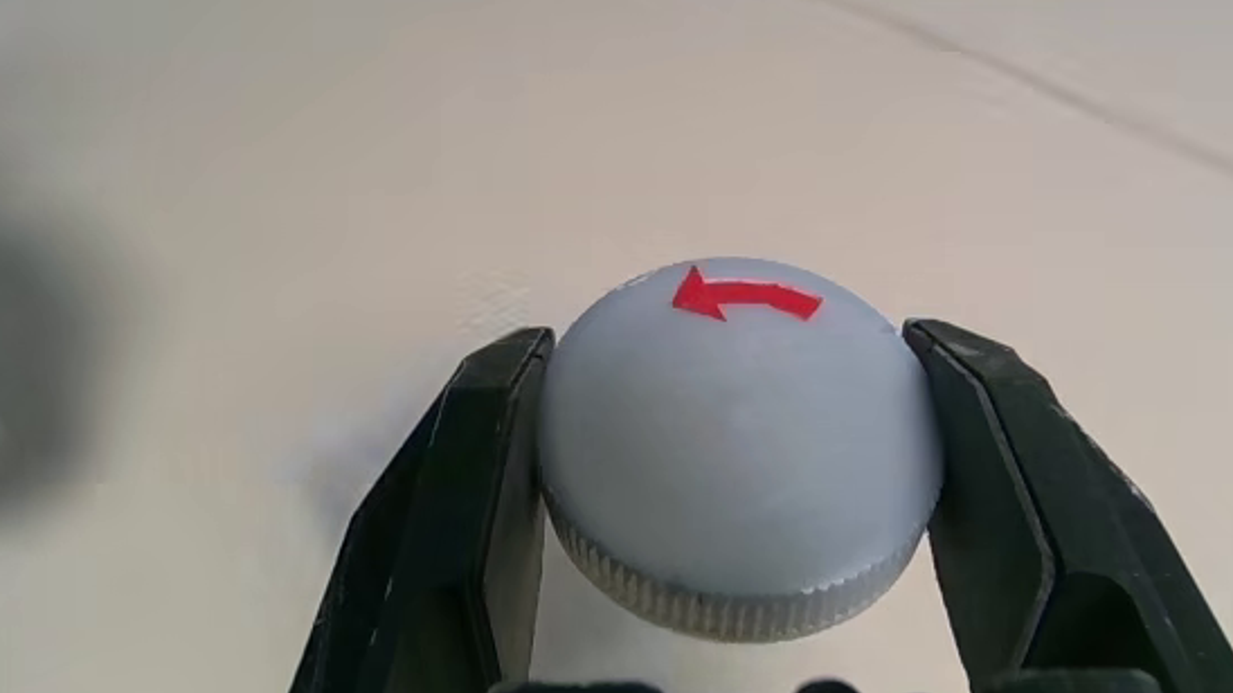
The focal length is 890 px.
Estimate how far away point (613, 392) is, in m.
0.111
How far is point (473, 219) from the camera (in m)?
0.394
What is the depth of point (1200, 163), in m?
0.418
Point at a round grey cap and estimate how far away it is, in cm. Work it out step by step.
Location: (741, 451)
Endpoints: (541, 450), (939, 450)
Size in pixels = 939 - 541 = 398 px
True size: about 5.0 cm
Depth = focal length * true size / size in pixels = 890 * 5.0 / 398 = 11.2 cm
